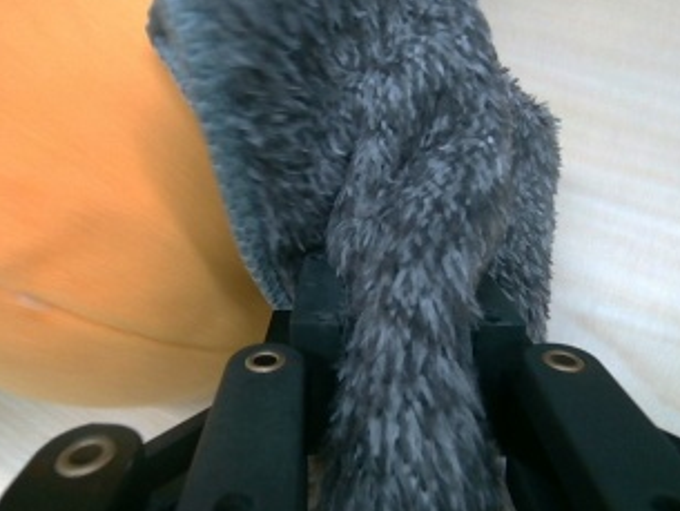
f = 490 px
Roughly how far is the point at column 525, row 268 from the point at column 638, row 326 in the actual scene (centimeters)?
8
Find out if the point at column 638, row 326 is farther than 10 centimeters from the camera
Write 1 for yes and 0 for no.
1
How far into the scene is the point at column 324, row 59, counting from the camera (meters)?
0.10
